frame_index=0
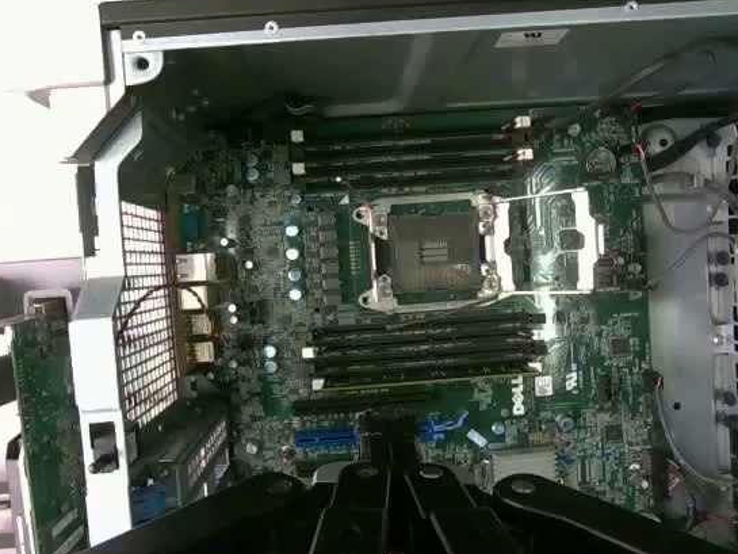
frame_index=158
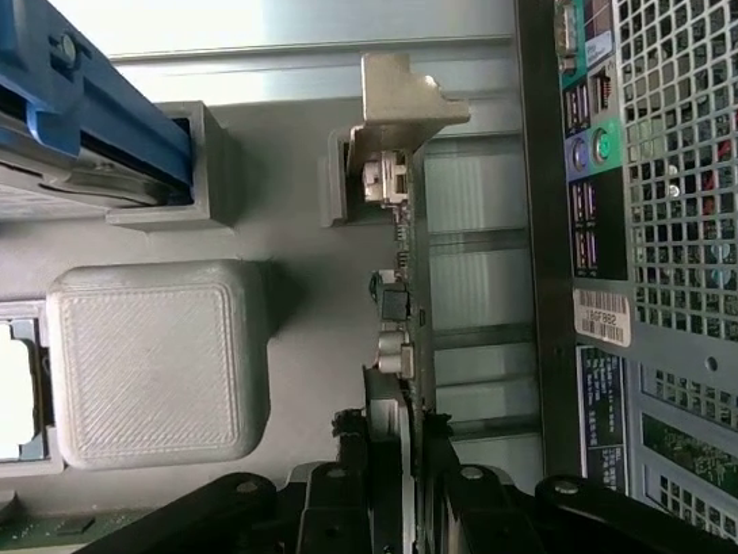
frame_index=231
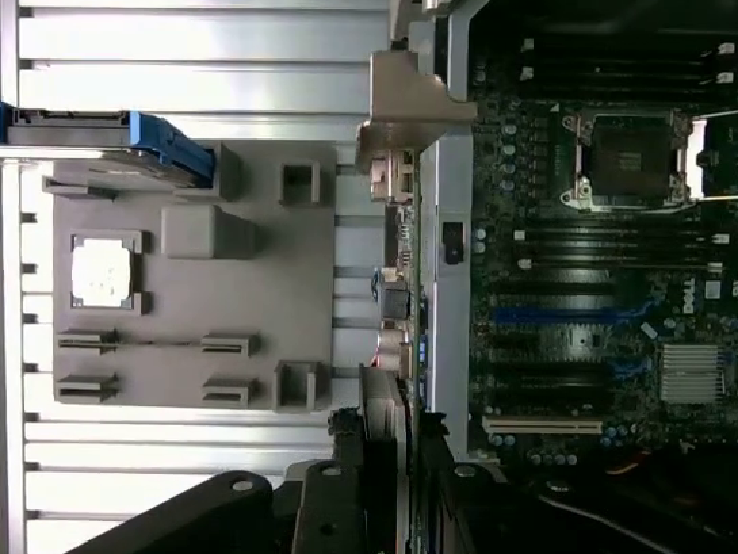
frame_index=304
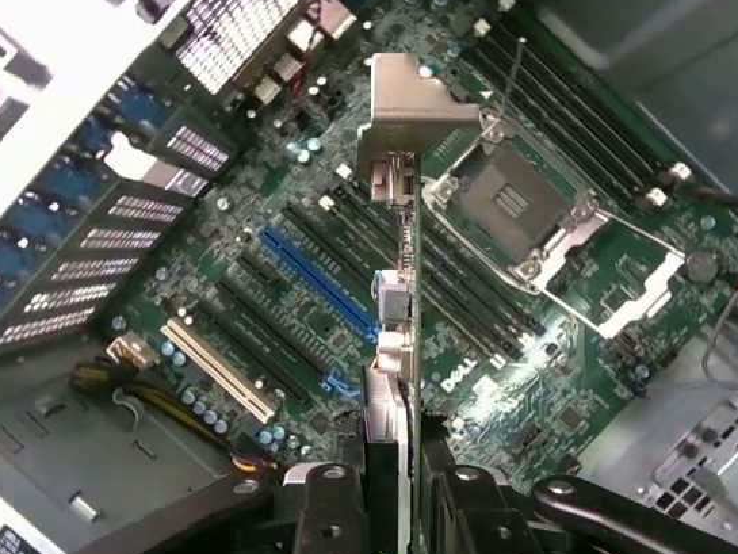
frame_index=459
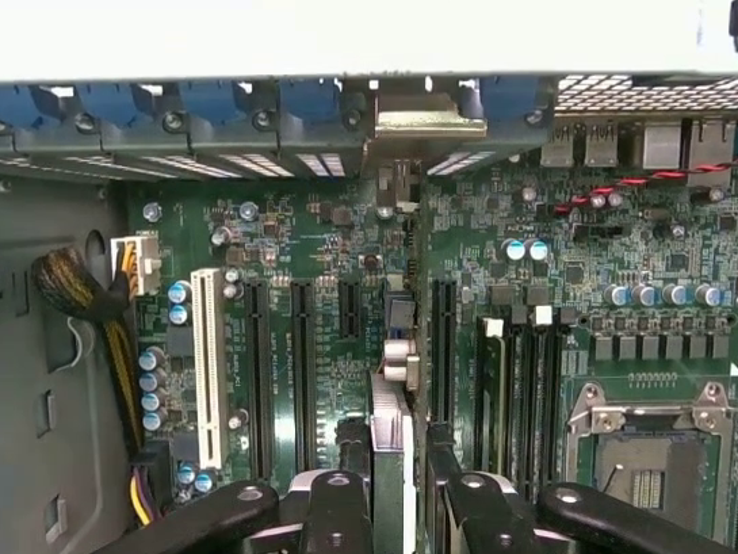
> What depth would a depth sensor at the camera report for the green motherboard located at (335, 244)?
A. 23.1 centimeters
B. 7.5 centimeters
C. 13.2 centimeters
A
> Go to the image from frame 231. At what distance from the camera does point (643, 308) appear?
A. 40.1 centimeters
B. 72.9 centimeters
A
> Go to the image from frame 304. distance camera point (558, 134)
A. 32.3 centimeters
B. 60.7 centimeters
A
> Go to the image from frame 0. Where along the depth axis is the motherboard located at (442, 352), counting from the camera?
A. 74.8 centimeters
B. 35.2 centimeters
B
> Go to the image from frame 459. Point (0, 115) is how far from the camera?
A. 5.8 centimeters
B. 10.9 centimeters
B
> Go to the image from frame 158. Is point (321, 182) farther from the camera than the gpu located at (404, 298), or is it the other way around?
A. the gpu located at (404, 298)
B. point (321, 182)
B
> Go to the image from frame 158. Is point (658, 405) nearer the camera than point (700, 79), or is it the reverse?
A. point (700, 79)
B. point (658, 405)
A
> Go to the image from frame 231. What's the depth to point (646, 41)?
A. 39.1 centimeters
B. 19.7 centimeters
A
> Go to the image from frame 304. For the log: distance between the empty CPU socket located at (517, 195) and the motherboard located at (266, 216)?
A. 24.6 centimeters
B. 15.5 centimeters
B
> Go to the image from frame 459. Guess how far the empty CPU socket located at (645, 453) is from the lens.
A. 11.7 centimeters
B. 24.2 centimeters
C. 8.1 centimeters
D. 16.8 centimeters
B
